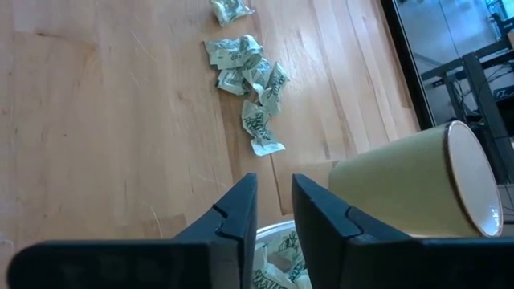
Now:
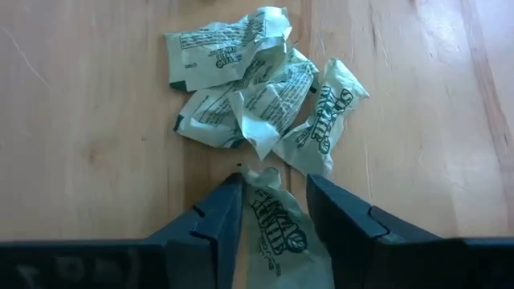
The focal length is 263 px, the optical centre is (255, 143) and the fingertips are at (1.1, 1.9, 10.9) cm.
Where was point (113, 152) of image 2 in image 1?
[189, 95]
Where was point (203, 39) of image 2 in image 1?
[225, 46]
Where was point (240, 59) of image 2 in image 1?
[240, 57]
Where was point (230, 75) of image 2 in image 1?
[237, 63]
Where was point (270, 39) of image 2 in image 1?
[256, 49]
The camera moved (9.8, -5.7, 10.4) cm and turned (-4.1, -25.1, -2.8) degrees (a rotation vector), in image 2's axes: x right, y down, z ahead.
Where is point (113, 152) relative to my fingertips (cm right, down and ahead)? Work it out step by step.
Match in image 1: (189, 95)
Lens distortion: small
Without the rotation = (189, 95) rotated by (4.1, 25.1, 2.8) degrees = (309, 75)
Parallax in x = 309 - 113 = 196 px
Pixels from centre = 309 - 255 = 54 px
Depth = (focal length × move right - pixels from centre × move ahead) / parallax = (263 × 9.8 - 54 × 10.4) / 196 = (2577.4 - 561.6) / 196 = 2015.8 / 196 = 10.3 cm
Right of the camera = (x - centre x) × depth / focal length = (113 - 255) × 10.3 / 263 = -5.6 cm
Down from the camera = (y - centre y) × depth / focal length = (152 - 143) × 10.3 / 263 = 0.4 cm
From the fingertips = (right, down, depth) - fingertips = (-5.6, 0.4, 10.3) - (1.1, 1.9, 10.9) = (-6.7, -1.5, -0.6) cm
Would the fingertips close on that exact spot? no
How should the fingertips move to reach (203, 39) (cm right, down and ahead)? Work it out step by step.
Match in image 1: (225, 46)
Lens distortion: small
Without the rotation = (225, 46) rotated by (4.1, 25.1, 2.8) degrees = (350, 19)
Parallax in x = 350 - 203 = 147 px
Pixels from centre = 350 - 255 = 95 px
Depth = (focal length × move right - pixels from centre × move ahead) / parallax = (263 × 9.8 - 95 × 10.4) / 147 = (2577.4 - 988) / 147 = 1589.4 / 147 = 10.8 cm
Right of the camera = (x - centre x) × depth / focal length = (203 - 255) × 10.8 / 263 = -2.1 cm
Down from the camera = (y - centre y) × depth / focal length = (39 - 143) × 10.8 / 263 = -4.3 cm
From the fingertips = (right, down, depth) - fingertips = (-2.1, -4.3, 10.8) - (1.1, 1.9, 10.9) = (-3.2, -6.2, -0.1) cm
Would the fingertips close on that exact spot? no
